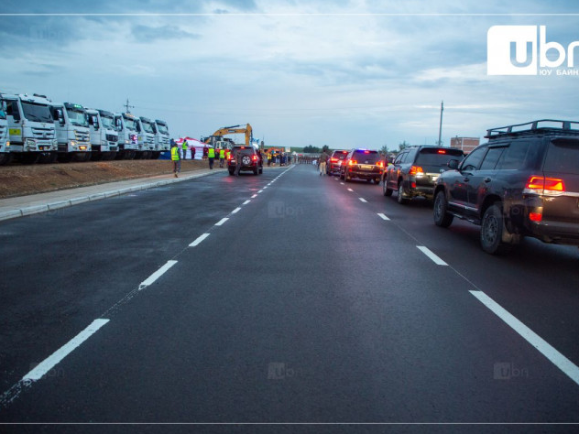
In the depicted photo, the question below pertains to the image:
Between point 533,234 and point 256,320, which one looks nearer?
point 256,320

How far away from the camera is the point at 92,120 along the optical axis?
106 feet

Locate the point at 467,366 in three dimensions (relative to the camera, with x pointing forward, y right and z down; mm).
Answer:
(3952, 1425, 1199)

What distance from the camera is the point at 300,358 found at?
4.04 meters

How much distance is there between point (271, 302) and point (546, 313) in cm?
299

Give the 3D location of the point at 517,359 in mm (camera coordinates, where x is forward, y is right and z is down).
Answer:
(4125, 1898, 1188)

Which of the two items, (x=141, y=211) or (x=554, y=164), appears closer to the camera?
(x=554, y=164)

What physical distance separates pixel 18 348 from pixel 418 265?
5.46 metres

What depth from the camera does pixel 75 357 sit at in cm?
400

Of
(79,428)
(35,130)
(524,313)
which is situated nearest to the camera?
(79,428)

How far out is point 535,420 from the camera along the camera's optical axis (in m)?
3.19

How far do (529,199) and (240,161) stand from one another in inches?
1189

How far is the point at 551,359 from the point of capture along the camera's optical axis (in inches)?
163

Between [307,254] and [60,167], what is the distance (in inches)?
795

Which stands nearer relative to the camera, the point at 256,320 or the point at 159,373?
the point at 159,373

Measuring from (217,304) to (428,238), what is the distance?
19.7 ft

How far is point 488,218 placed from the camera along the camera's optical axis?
878cm

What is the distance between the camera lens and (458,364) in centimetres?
398

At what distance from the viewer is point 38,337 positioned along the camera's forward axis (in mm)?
4410

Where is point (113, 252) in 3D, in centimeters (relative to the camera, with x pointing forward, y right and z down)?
(824, -297, 59)

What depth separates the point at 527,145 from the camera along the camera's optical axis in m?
8.03

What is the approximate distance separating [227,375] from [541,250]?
302 inches

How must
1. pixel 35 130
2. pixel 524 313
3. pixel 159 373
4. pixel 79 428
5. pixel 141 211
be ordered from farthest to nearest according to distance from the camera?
pixel 35 130 → pixel 141 211 → pixel 524 313 → pixel 159 373 → pixel 79 428
